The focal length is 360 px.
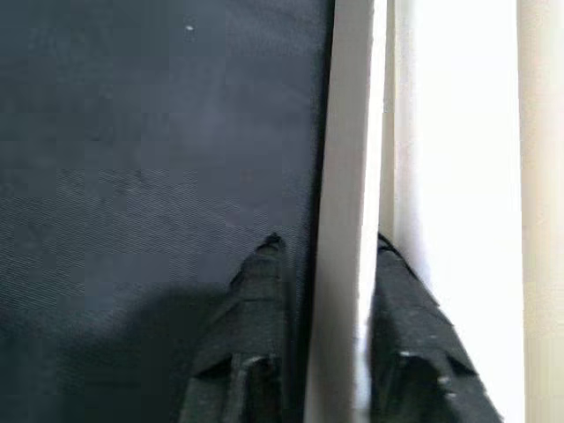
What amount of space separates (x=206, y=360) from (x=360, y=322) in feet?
0.099

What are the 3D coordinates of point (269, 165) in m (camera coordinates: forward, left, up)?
(0.132, 0.005, 0.015)

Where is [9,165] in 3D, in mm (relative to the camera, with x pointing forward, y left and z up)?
(113, 88, 13)

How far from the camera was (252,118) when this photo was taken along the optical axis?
14.0cm

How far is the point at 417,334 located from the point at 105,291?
0.305 ft

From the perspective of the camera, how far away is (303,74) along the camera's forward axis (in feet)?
0.486

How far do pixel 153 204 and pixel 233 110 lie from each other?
0.158 ft

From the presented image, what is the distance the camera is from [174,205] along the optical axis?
123 millimetres

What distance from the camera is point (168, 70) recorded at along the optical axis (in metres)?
0.136

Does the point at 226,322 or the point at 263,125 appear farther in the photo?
the point at 263,125

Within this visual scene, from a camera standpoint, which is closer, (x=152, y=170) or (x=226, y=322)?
(x=226, y=322)

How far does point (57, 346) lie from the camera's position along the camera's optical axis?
104 mm

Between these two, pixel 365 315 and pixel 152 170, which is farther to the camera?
pixel 152 170

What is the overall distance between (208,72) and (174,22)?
0.082 feet

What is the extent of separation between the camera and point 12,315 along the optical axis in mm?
103

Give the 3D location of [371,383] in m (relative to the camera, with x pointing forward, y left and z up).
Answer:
(0.068, -0.017, -0.034)

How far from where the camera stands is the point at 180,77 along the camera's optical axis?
13.6cm

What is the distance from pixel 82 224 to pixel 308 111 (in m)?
0.091

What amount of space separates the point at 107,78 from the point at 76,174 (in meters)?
0.038

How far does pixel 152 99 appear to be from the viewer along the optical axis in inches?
5.15

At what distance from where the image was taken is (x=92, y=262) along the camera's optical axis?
11.2cm
